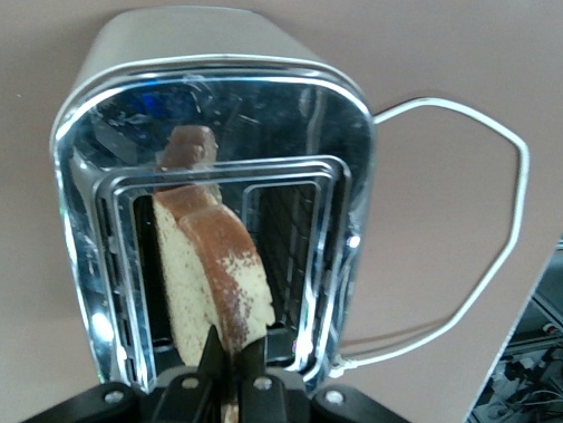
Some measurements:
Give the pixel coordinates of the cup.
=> no cup in this image
bread visible? Reply YES or NO.
=> YES
